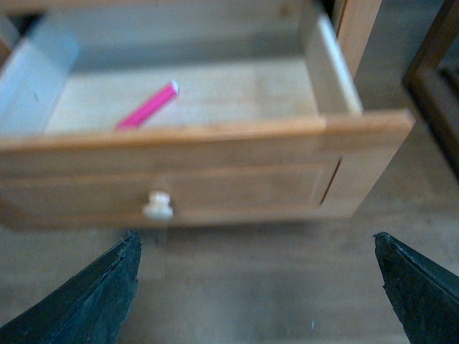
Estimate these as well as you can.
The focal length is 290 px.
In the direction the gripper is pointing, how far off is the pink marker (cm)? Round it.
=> 30 cm
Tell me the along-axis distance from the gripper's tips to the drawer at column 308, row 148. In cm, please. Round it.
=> 11 cm
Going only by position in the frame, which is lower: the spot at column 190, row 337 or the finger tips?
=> the spot at column 190, row 337
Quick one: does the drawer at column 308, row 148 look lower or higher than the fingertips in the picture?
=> higher
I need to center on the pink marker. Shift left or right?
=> left
